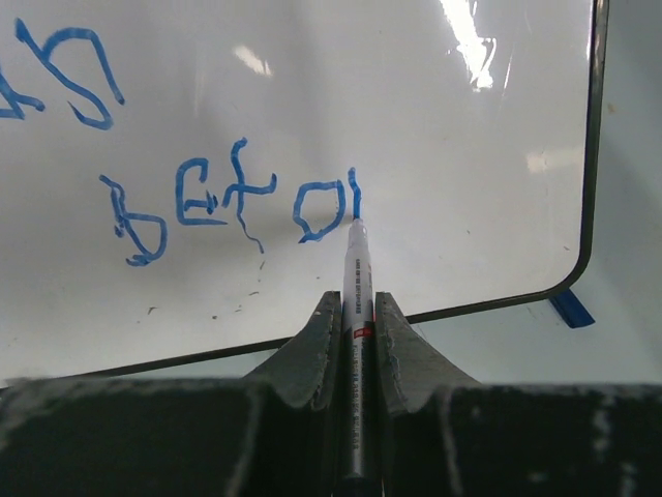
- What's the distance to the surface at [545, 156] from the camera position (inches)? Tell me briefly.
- Relative to the camera, the surface at [545, 156] sits at a depth of 7.7 in.
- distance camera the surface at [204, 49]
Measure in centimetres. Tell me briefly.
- From the viewpoint of this photo, the surface at [204, 49] is 18.0 cm away.
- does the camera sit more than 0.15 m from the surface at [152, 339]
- Yes.
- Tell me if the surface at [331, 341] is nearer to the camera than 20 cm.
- Yes.
